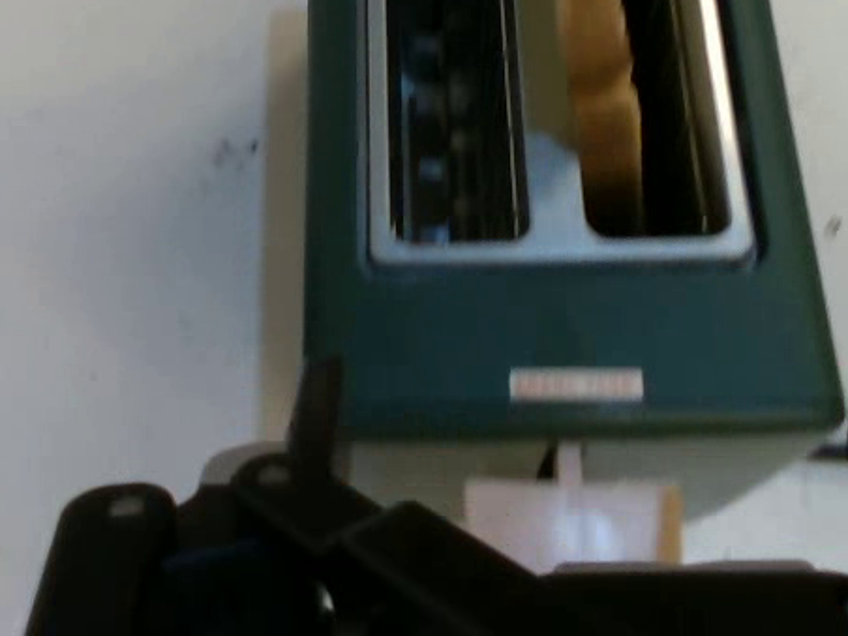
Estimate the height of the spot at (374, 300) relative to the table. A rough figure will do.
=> about 0.16 metres
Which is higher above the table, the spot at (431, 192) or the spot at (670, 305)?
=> the spot at (670, 305)
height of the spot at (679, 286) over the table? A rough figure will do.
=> about 0.16 metres
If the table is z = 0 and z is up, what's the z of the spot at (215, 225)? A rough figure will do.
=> about 0.00 metres
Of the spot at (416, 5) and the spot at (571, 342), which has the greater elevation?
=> the spot at (571, 342)
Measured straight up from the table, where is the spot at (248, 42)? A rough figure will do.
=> about 0.00 metres
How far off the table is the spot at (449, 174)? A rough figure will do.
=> about 0.08 metres
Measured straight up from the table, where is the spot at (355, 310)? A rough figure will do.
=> about 0.16 metres
